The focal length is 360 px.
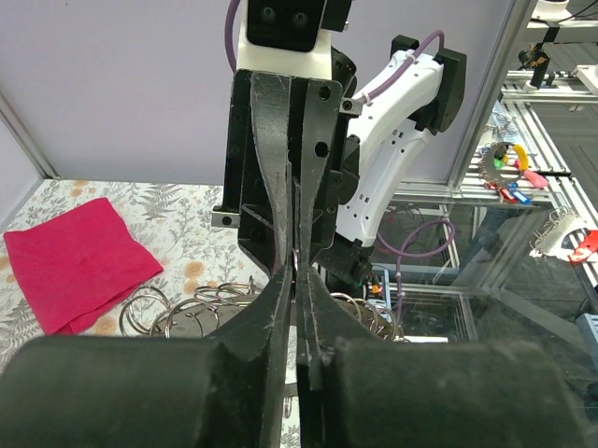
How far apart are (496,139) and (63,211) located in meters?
1.097

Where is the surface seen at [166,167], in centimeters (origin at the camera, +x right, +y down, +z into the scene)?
(-33.8, -15.5, 91.1)

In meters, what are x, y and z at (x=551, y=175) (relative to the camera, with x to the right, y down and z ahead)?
(0.611, -0.130, 0.877)

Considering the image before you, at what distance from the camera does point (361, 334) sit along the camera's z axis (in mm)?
80

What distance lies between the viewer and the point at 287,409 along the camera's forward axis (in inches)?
21.23

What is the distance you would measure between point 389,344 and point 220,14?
735mm

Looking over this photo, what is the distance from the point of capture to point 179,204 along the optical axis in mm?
833

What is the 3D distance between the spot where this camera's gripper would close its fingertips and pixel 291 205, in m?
0.040

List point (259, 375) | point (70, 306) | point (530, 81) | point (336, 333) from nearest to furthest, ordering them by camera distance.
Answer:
point (259, 375), point (336, 333), point (70, 306), point (530, 81)

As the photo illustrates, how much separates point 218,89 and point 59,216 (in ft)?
1.532

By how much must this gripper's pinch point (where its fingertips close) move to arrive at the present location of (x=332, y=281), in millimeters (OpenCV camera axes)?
(57, 72, 484)

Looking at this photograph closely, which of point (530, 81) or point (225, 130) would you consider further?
point (530, 81)

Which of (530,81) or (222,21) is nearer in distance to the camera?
(222,21)

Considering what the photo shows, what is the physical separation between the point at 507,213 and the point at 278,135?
0.791 m

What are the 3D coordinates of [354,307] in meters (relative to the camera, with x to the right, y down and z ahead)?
(0.093, 0.137, 0.636)

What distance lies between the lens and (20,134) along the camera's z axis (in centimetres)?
84.8

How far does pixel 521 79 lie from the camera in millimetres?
1158

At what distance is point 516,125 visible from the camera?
1.005m

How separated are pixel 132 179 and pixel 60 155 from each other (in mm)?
179

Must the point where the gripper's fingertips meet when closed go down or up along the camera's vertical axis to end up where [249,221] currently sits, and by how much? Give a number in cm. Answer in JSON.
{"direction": "up", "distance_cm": 2.3}

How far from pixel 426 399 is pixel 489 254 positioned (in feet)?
2.842

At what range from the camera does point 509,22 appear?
0.585 m

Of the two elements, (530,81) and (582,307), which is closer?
(582,307)

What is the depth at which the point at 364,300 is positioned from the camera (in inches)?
25.83

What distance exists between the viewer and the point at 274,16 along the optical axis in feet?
0.653

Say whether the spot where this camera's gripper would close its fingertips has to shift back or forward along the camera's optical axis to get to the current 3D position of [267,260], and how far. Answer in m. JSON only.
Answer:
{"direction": "forward", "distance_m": 0.047}

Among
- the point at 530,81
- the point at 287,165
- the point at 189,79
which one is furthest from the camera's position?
the point at 530,81
